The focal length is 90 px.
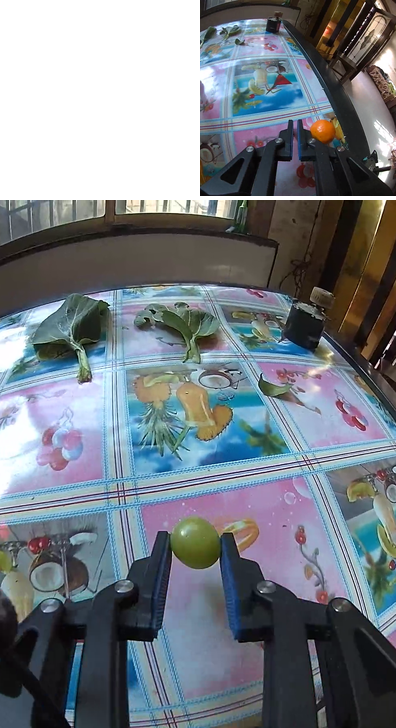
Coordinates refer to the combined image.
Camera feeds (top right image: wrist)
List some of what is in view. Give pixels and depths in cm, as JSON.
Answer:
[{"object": "orange", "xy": [322, 130], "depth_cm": 10.8}]

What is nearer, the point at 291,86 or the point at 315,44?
the point at 291,86

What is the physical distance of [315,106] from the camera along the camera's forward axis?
0.536 ft

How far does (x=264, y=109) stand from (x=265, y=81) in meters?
0.056

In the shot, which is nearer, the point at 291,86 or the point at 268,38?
the point at 291,86

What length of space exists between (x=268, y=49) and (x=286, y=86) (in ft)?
0.435

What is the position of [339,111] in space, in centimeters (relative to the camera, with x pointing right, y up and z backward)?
(8.5, -2.7, -17.5)

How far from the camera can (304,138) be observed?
0.268 ft

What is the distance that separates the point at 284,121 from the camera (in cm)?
13.2

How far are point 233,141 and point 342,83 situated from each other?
5.303 ft

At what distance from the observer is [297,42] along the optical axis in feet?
0.893

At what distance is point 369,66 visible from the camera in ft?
8.008

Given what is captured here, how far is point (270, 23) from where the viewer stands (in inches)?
10.18

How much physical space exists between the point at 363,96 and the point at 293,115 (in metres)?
2.118

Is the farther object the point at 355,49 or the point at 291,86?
the point at 355,49

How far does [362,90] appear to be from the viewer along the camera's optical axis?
180.4cm

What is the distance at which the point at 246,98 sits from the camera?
13.0 cm

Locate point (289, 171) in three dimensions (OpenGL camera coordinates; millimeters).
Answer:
(-10, -98, -95)
